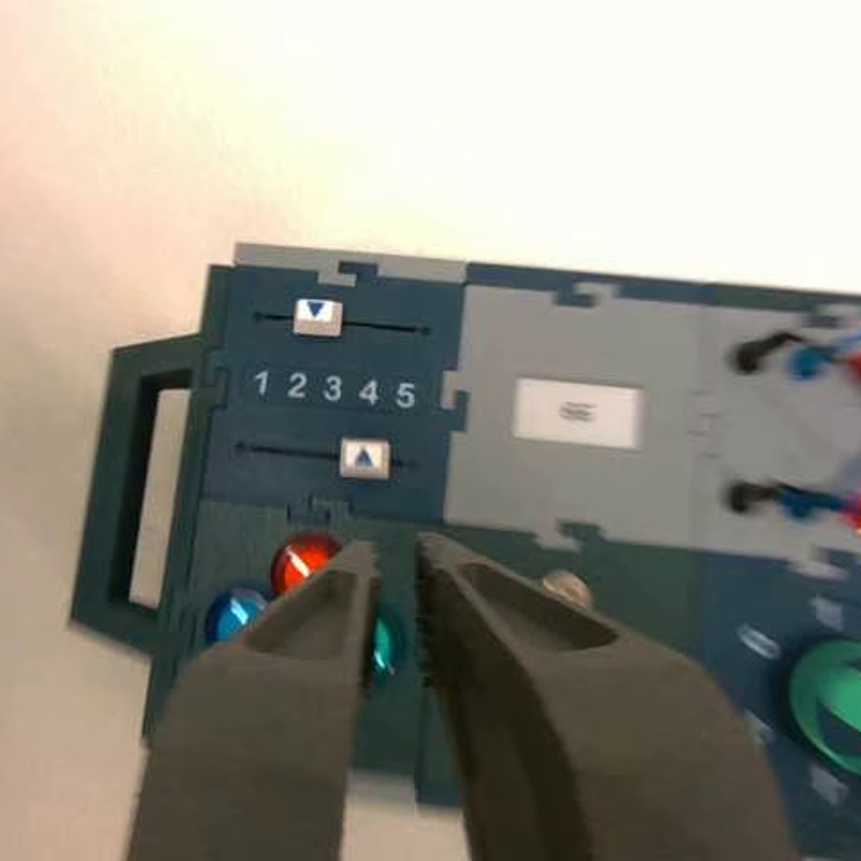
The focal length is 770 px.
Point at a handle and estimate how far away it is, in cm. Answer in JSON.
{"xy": [153, 366], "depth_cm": 32.5}
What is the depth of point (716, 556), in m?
0.300
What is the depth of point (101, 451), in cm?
32.2
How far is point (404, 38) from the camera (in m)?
0.436
